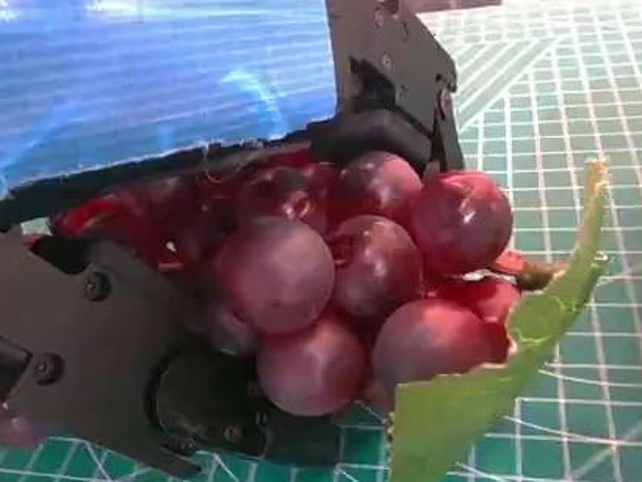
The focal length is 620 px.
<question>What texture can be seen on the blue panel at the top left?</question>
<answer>It has fine, roughly parallel lines running across it.</answer>
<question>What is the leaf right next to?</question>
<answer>A bunch of red grapes</answer>
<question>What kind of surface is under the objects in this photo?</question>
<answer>They are on a green mat with a grid printed on it.</answer>
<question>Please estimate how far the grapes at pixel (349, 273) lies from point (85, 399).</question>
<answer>about 4.6 cm</answer>
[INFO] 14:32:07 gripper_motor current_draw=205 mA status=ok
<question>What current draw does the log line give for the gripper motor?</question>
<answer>The log gives a current draw of 205 mA.</answer>
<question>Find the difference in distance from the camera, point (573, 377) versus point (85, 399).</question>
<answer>about 5.7 cm</answer>
